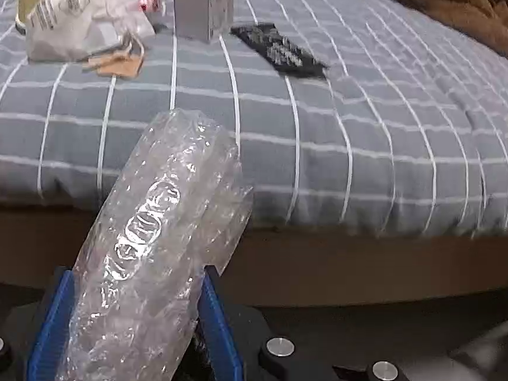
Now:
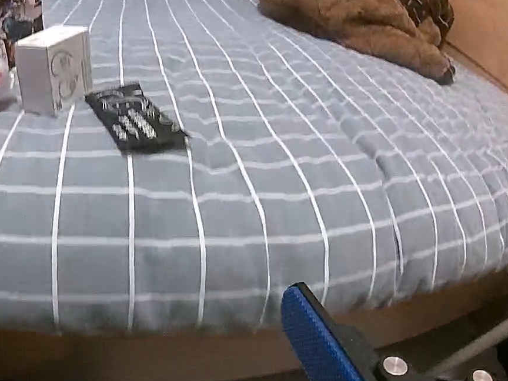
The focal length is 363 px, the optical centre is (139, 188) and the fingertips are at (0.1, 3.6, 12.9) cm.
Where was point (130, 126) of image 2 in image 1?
[280, 55]
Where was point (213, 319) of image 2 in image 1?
[350, 219]
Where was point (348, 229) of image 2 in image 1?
[449, 159]
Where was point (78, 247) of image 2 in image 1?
[257, 142]
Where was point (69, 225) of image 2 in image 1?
[248, 124]
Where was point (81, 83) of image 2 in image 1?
[226, 17]
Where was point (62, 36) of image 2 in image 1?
out of view
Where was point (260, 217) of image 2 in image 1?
[388, 139]
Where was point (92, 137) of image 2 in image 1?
[250, 60]
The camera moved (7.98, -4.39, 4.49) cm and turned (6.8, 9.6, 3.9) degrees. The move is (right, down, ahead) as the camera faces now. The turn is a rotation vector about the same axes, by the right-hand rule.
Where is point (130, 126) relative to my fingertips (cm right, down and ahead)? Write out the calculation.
Match in image 1: (280, 55)
Lens distortion: too large to triangulate
Estimated depth: about 30.0 cm
Right of the camera = (x - centre x) * depth / focal length = (130 - 139) * 30.0 / 363 = -0.7 cm
Down from the camera = (y - centre y) * depth / focal length = (126 - 188) * 30.0 / 363 = -5.1 cm
From the fingertips = (right, down, depth) - fingertips = (-0.7, -5.1, 30.0) - (0.1, 3.6, 12.9) = (-0.8, -8.7, 17.1) cm
Between the fingers? no
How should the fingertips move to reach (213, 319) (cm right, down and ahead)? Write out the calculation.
Match in image 1: (350, 219)
Lens distortion: too large to triangulate
Estimated depth: about 23.7 cm
Right of the camera: about 5.2 cm
Down from the camera: about 9.1 cm
From the fingertips = (right, down, depth) - fingertips = (5.2, 9.1, 23.7) - (0.1, 3.6, 12.9) = (5.1, 5.5, 10.8) cm
Between the fingers? no
